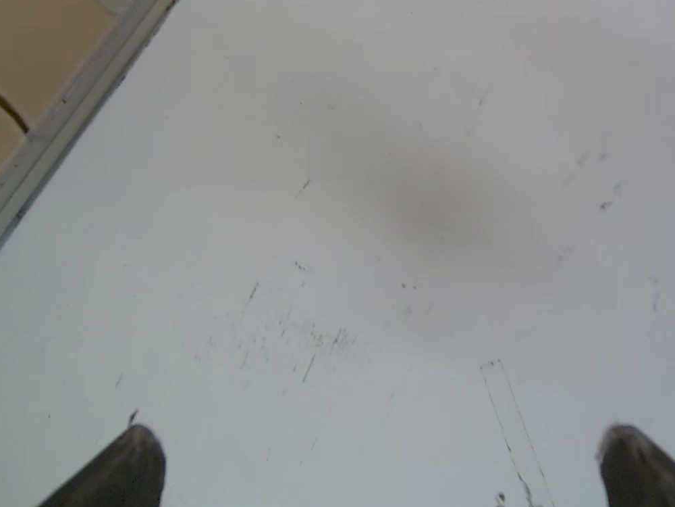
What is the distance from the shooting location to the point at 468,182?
268 mm

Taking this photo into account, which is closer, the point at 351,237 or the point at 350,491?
the point at 350,491

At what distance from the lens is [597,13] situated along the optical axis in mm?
282

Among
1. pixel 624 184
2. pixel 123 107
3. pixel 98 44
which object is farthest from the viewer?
pixel 98 44

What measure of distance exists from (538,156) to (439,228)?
77mm

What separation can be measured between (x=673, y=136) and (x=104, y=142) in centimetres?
36.3

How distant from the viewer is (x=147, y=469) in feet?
0.326

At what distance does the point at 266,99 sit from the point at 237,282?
113 millimetres

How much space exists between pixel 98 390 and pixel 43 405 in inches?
1.13

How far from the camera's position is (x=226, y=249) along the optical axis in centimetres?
27.6

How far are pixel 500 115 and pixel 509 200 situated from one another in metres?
0.054

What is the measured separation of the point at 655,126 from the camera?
26.1 cm

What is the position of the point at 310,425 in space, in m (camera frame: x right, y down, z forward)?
(-0.012, 0.082, 0.251)

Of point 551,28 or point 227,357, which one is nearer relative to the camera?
point 227,357

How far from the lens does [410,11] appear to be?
0.298 metres

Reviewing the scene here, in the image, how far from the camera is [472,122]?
0.275 metres

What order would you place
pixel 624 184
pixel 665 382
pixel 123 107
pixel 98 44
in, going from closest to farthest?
pixel 665 382 → pixel 624 184 → pixel 123 107 → pixel 98 44

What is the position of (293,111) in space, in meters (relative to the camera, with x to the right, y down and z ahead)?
(-0.028, -0.087, 0.291)

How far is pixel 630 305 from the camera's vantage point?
0.796ft

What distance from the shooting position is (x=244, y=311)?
0.268m

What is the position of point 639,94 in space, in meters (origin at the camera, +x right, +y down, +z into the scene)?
(0.198, -0.096, 0.267)

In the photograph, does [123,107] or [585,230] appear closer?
[585,230]

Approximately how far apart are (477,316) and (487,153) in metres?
0.094
